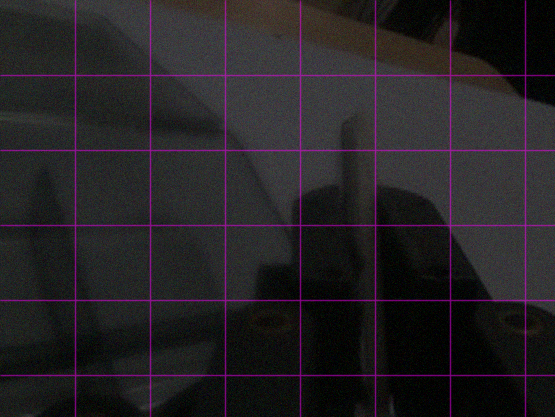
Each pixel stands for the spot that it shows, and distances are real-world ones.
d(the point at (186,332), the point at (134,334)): 1.9cm
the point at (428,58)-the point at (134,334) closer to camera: The point at (134,334)
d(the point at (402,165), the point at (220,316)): 21.1cm
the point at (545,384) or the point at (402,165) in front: The point at (545,384)
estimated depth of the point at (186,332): 17.0cm
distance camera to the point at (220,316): 17.3cm
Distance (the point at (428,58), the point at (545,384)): 54.5cm
